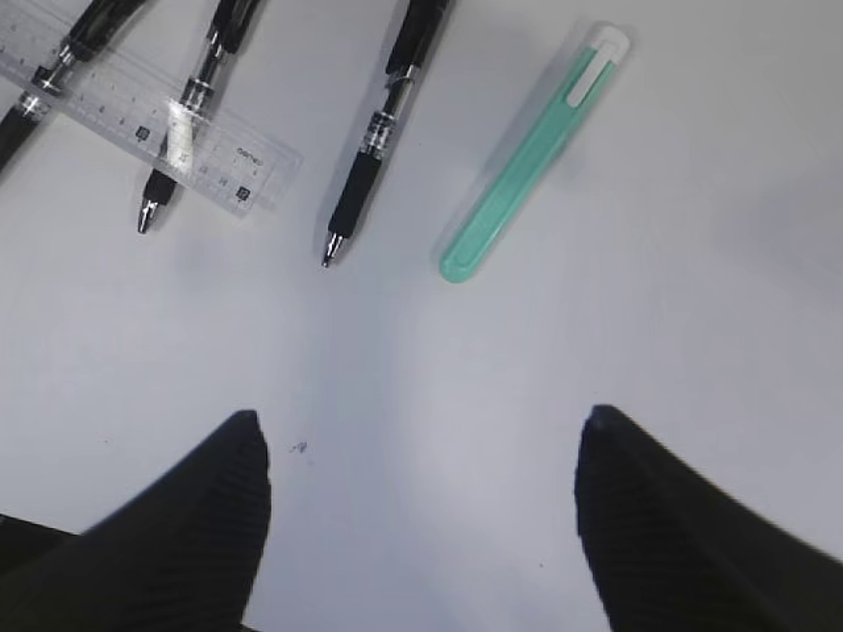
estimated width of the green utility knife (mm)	15
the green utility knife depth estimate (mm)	273
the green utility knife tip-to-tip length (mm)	128
